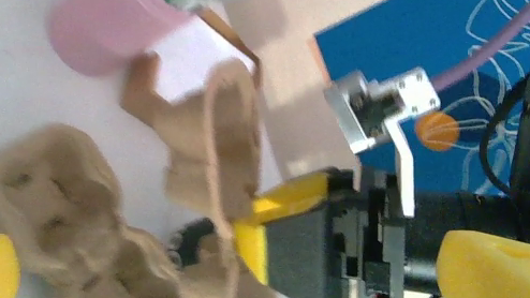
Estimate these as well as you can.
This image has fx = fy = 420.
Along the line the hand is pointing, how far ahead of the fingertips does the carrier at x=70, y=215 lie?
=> approximately 21.7 cm
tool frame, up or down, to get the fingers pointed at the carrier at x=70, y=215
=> down
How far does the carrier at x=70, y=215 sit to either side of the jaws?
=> left 13.4 cm
